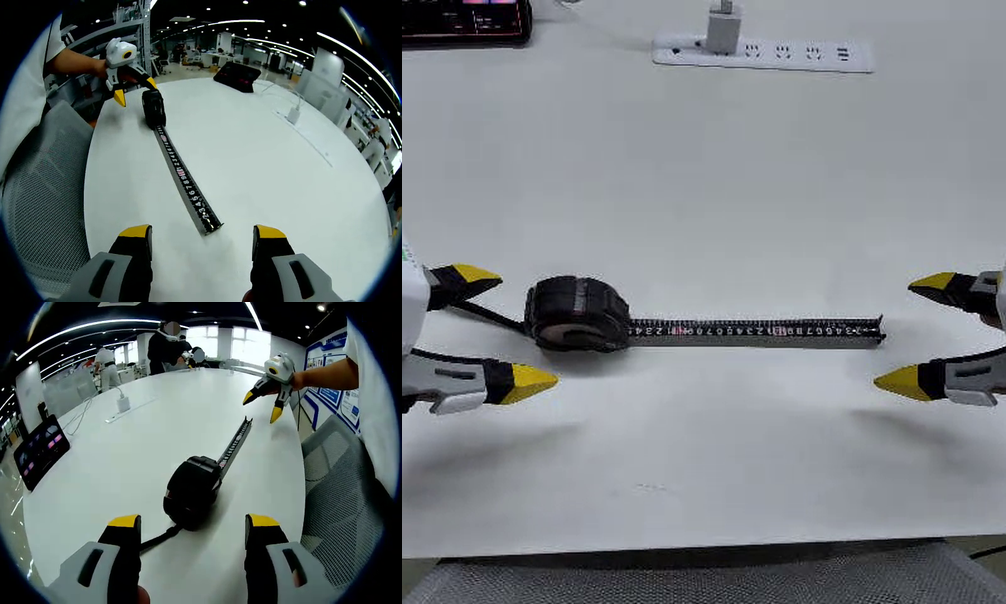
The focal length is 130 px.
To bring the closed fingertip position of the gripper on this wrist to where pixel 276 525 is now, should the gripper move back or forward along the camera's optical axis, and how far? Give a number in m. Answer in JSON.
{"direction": "back", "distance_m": 0.034}

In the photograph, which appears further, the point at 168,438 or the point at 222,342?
the point at 222,342

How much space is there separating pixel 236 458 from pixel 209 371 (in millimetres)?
1320

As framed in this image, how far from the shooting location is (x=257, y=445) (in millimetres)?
303

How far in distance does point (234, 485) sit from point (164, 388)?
65.2 centimetres

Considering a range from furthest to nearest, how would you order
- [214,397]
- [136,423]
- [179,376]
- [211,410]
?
[179,376]
[214,397]
[211,410]
[136,423]

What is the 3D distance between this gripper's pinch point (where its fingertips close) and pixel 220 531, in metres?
0.07

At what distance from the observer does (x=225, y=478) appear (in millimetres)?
230

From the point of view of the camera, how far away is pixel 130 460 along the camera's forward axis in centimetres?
25.3

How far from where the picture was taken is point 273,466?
0.25 meters

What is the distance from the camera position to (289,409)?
0.55 meters

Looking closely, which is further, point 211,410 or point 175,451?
point 211,410

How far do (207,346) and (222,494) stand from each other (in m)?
6.14

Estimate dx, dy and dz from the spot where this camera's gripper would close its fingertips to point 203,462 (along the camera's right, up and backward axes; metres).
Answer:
(0.003, 0.050, -0.027)

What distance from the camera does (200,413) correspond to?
0.41m

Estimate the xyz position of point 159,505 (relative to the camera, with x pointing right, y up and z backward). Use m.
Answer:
(-0.058, -0.077, -0.187)

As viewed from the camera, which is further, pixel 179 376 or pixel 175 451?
pixel 179 376

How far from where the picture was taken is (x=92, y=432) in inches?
13.09

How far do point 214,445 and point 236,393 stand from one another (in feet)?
1.59

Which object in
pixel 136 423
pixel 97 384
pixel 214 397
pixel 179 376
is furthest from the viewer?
pixel 97 384

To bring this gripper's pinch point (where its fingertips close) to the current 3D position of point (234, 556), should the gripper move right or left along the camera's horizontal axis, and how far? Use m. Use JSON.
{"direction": "right", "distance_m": 0.046}

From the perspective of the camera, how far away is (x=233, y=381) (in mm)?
891

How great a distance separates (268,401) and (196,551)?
72.9 centimetres

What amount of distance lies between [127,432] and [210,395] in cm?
40.7

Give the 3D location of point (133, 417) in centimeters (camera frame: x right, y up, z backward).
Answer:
(-21.0, 12.1, -39.0)

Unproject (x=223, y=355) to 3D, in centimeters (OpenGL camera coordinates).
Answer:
(105.6, 404.1, -420.2)

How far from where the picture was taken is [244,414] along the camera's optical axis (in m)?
0.43
